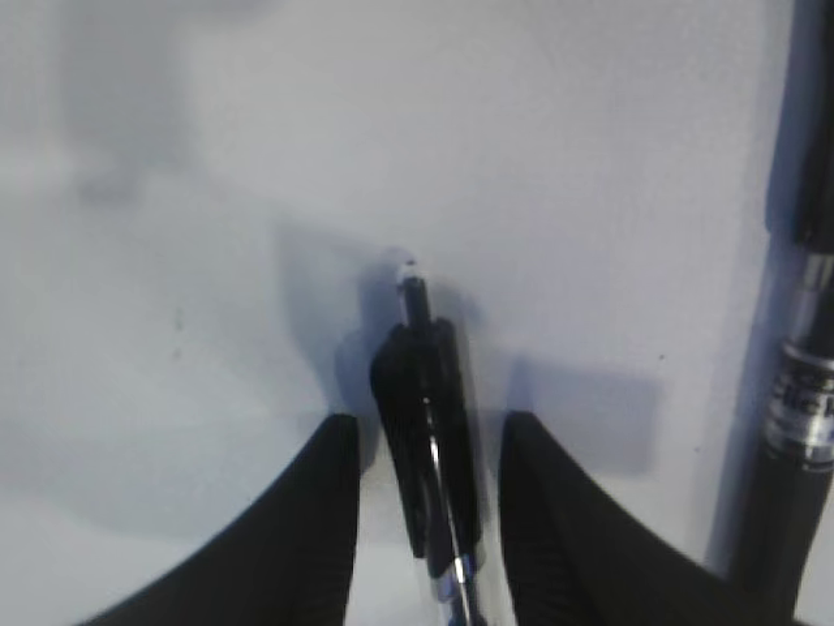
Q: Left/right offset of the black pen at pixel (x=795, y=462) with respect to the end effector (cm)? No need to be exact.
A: Around 6 cm to the right.
